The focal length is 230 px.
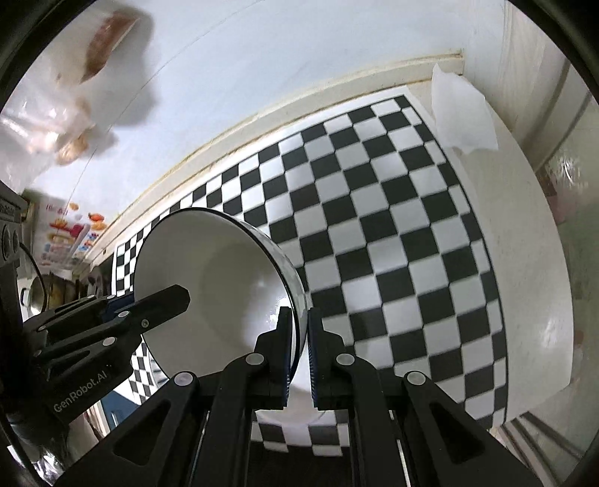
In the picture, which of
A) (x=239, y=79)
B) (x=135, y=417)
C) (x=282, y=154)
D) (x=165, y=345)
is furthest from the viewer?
(x=282, y=154)

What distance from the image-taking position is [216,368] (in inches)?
5.92

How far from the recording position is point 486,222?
21.9 centimetres

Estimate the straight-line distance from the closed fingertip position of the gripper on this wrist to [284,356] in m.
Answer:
0.048

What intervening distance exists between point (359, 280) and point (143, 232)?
562 mm

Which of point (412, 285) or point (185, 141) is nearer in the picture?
point (412, 285)

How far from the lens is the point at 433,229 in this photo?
250 millimetres

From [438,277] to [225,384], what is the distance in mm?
260

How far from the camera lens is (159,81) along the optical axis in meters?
0.228

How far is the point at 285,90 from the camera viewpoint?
31.6 centimetres

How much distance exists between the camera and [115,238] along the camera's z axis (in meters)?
0.630

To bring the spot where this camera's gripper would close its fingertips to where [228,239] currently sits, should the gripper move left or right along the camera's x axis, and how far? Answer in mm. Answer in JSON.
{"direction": "left", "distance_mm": 44}

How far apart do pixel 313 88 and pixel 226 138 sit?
0.613 feet

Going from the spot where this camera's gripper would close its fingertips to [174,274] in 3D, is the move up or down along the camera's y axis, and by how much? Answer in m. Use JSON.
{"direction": "up", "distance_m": 0.024}

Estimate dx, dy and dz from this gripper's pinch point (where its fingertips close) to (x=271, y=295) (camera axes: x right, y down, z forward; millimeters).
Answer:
(-18, -10, 18)

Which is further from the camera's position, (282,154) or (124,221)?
(124,221)

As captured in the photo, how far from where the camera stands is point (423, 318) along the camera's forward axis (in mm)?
238

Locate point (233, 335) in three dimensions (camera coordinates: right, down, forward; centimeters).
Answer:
(-4.8, 5.9, 15.9)

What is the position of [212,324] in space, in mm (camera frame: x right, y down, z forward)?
(-65, 53, 161)

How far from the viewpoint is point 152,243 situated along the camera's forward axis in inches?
4.76

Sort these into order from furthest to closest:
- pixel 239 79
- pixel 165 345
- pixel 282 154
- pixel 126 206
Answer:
pixel 126 206 > pixel 282 154 > pixel 239 79 > pixel 165 345

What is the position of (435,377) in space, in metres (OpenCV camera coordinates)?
(0.166, 0.148, 0.215)

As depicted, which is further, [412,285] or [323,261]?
[323,261]

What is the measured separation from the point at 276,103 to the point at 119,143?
1.034ft

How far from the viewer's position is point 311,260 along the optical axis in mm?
312

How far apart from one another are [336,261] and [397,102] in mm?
283

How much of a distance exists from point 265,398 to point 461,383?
0.273m
